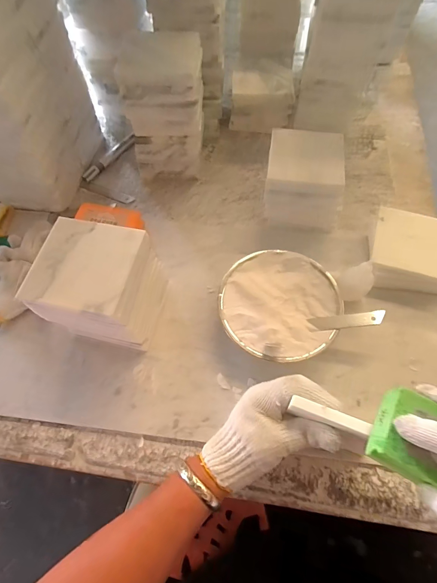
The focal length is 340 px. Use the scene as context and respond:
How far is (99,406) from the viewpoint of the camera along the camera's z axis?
0.408 m

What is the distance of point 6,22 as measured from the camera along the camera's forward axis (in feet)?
1.260

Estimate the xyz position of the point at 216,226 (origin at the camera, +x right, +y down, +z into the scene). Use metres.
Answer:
(-0.003, -0.103, 0.536)

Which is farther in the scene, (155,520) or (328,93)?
(328,93)

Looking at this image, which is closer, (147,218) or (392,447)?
(392,447)

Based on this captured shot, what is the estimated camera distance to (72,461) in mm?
389

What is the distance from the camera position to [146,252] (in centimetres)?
37.1

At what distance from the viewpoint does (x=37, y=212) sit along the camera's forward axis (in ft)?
1.777

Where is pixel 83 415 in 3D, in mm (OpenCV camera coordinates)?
(-164, 150, 408)

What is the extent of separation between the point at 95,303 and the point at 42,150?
293mm

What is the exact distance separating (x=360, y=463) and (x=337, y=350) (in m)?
0.124

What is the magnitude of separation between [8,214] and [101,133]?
23.6cm

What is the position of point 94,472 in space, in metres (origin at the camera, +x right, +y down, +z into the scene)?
(-0.143, 0.207, 0.386)

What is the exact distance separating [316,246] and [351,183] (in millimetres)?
150

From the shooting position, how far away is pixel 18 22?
15.84 inches

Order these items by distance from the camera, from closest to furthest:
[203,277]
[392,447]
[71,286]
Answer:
1. [392,447]
2. [71,286]
3. [203,277]

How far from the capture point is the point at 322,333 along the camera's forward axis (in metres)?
0.398

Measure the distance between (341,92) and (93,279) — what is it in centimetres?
50.6

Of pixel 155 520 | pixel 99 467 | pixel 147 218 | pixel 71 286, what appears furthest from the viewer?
pixel 147 218

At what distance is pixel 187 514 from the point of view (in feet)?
0.987

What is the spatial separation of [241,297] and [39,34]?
43.1 centimetres

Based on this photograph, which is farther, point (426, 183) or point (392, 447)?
point (426, 183)

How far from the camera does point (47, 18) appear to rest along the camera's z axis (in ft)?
1.481
